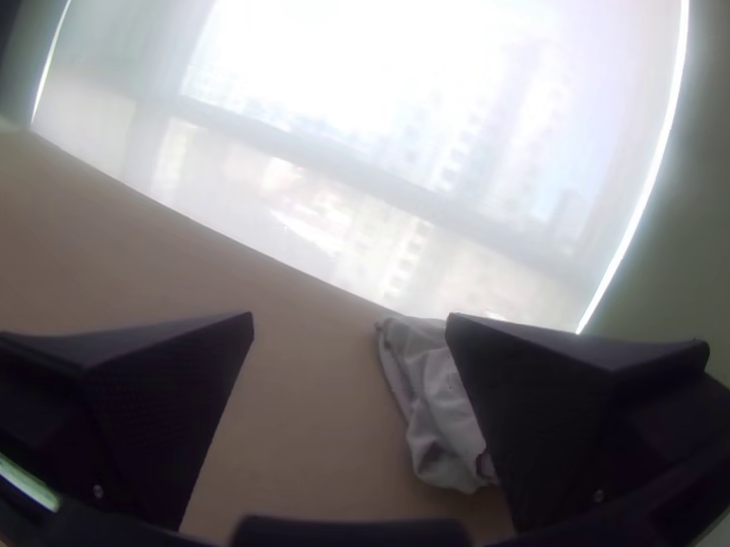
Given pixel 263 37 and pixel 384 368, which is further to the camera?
pixel 263 37

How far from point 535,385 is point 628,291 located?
91.8cm

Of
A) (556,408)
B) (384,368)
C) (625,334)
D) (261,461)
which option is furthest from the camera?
(625,334)

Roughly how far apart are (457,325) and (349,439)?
0.783ft

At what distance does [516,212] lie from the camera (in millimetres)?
707

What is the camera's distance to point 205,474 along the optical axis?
20.1cm

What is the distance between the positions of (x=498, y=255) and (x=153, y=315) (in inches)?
26.57

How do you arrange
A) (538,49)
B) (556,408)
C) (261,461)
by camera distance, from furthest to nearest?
1. (538,49)
2. (261,461)
3. (556,408)

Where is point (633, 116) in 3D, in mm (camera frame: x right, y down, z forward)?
(652, -347, 585)

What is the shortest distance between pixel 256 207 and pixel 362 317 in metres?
0.414

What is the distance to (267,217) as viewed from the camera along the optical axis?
2.548 ft

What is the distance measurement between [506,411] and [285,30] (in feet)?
2.681

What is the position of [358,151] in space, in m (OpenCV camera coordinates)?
(-0.013, -0.259, 0.709)

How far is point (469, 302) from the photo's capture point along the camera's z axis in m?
0.782

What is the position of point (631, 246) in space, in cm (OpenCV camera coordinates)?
(66.3, -4.3, 68.0)

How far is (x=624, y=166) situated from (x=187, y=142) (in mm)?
1068

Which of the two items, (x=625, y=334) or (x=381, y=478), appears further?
(x=625, y=334)

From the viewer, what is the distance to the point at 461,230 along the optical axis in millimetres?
737

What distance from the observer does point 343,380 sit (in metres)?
0.373

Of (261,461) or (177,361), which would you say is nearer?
(177,361)

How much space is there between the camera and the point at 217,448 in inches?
8.94

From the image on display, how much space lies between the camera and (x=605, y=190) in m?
0.658

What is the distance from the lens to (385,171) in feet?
2.354
